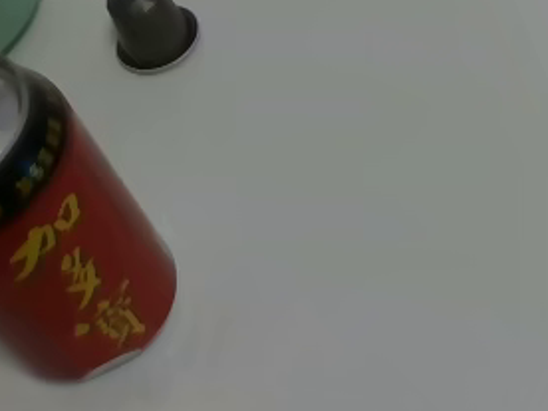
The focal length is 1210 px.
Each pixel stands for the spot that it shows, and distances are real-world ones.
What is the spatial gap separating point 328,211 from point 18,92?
129mm

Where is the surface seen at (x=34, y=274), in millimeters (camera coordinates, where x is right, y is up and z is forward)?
(-71, -21, 369)

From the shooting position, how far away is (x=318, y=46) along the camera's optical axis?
48.9 centimetres

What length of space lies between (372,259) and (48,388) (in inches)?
4.73

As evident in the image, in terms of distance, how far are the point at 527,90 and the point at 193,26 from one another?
5.78 inches

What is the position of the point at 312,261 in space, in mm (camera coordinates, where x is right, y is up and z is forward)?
(14, -20, 428)

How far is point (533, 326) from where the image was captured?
39.1 cm

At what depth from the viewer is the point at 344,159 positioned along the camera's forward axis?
17.77 inches

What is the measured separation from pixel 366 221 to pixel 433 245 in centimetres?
2.7

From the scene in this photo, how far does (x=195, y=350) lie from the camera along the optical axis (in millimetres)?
419

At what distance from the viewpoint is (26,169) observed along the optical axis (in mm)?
347

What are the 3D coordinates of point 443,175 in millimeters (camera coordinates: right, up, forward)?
(62, 11, 436)

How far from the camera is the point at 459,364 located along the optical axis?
39.0cm

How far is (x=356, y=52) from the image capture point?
1.580 ft

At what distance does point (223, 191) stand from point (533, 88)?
0.403 feet

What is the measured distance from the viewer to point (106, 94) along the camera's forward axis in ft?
1.649

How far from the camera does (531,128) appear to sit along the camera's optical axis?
43.9cm

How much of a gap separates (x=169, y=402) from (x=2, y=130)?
11.3cm
